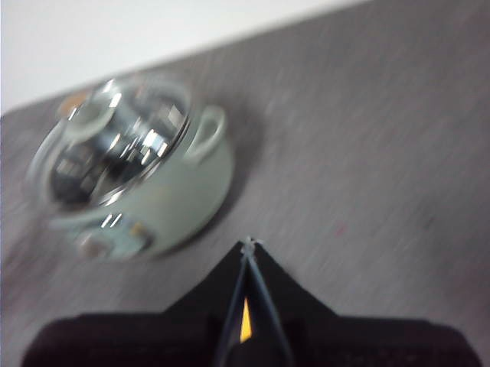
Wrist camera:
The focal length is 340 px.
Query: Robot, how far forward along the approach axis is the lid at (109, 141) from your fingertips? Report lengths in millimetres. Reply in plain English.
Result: The forward offset of the lid at (109, 141) from the gripper's fingertips along the approach axis is 368 mm.
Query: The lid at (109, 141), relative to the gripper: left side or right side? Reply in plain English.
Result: To grasp the lid at (109, 141), the jaws have to slide left.
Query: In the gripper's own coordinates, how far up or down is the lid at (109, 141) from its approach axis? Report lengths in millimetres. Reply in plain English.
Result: The gripper's vertical error to the lid at (109, 141), expressed in its own frame, is 51 mm down.
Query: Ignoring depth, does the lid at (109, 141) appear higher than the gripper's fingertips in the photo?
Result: Yes.
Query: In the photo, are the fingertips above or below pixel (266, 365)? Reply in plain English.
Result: The fingertips appear above pixel (266, 365) in the photo.
